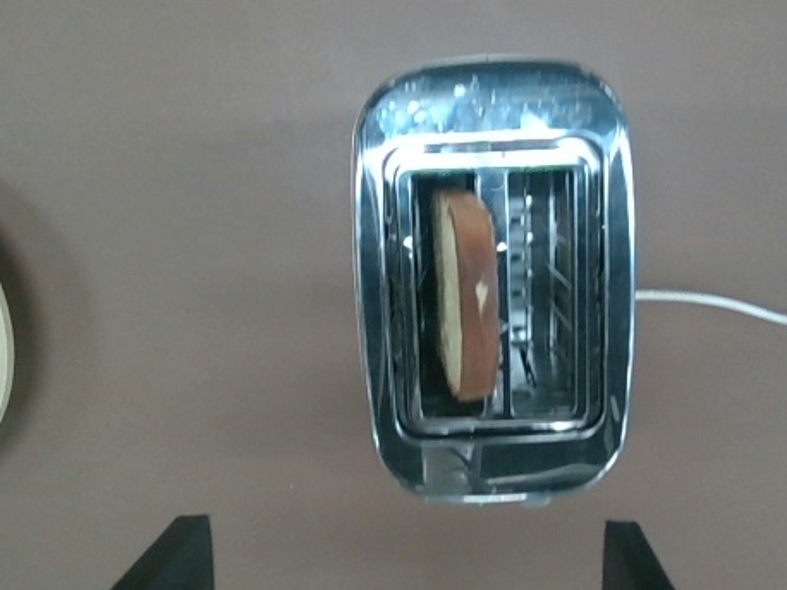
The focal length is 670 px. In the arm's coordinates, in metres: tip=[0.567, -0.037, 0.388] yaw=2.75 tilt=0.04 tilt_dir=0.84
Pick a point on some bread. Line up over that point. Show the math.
Bread: at (466, 319)
Spot straight below the gripper: (440, 346)
Offset right in the picture ≈ 0.014 m
Offset up in the picture ≈ 0.024 m
Picture right, in the arm's axes = (cos(yaw), sin(yaw)) = (cos(2.75), sin(2.75)) = (-0.924, 0.382)
Picture up, in the arm's axes = (-sin(yaw), cos(yaw)) = (-0.382, -0.924)
Move = offset right × picture right + offset up × picture up = 0.014 × (-0.924, 0.382) + 0.024 × (-0.382, -0.924) = (-0.022, -0.017) m
Goal = tip + move = (0.567, -0.037) + (-0.022, -0.017) = (0.545, -0.054) m
Distance to move = √((-0.022)² + (-0.017)²) = 0.028 m
Lined up already (within 0.02 m)? 0.028 ≥ 0.02, so no
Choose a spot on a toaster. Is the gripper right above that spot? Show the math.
Toaster: at (499, 454)
Spot straight below the gripper: (440, 346)
Offset right in the picture ≈ 0.032 m
Offset up in the picture ≈ -0.067 m
Picture right, in the arm's axes = (cos(yaw), sin(yaw)) = (cos(2.75), sin(2.75)) = (-0.924, 0.382)
Picture up, in the arm's axes = (-sin(yaw), cos(yaw)) = (-0.382, -0.924)
Move = offset right × picture right + offset up × picture up = 0.032 × (-0.924, 0.382) + (-0.067) × (-0.382, -0.924) = (-0.004, 0.074) m
Goal = tip + move = (0.567, -0.037) + (-0.004, 0.074) = (0.563, 0.037) m
Distance to move = √((-0.004)² + 0.074²) = 0.074 m
Lined up (within 0.02 m)? 0.074 ≥ 0.02, so no
